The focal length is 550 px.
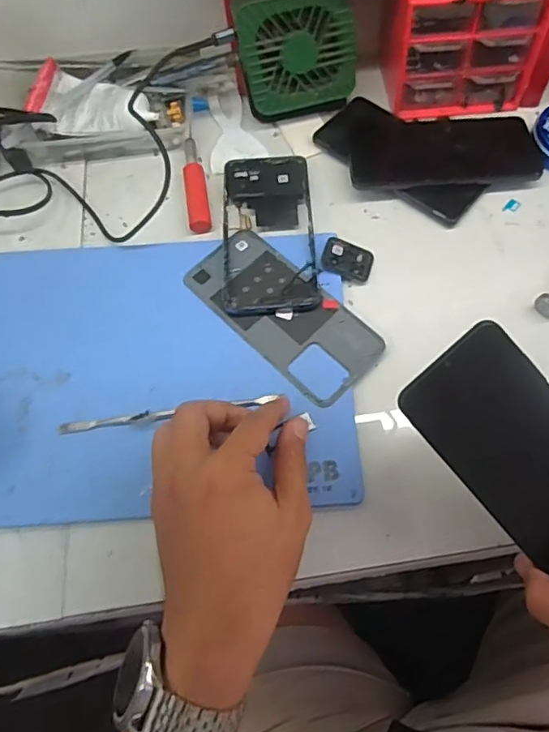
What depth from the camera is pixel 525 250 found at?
1.444 ft

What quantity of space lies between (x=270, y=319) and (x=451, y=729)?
36.8 cm

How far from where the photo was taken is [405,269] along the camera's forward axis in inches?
17.51

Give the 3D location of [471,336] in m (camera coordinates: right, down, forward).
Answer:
(0.113, -0.017, 0.307)

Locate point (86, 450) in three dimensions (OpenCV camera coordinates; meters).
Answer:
(-0.130, 0.057, 0.401)

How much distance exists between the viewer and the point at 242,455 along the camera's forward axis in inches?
12.51

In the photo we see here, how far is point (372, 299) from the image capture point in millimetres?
438

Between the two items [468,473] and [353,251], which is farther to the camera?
[353,251]

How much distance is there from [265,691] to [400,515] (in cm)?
23.9

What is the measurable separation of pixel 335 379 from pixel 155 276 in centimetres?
17.3

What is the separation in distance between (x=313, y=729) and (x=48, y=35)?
2.160ft

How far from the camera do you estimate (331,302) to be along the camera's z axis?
1.409 feet

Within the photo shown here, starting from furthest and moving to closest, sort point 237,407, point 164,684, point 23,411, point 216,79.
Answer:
point 216,79, point 23,411, point 237,407, point 164,684

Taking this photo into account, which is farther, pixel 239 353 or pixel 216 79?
pixel 216 79

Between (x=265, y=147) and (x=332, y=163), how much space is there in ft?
0.216

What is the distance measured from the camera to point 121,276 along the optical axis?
0.463 metres

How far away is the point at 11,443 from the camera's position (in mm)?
411

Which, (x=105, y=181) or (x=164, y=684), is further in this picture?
(x=105, y=181)

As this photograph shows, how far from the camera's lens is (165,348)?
0.433 metres

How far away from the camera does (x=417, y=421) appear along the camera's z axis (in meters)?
0.314

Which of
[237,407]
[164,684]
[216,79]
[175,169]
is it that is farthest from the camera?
[216,79]

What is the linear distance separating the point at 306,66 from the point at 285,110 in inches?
1.70

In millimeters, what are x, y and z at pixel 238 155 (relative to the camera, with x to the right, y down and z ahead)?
(-34, -198, 506)
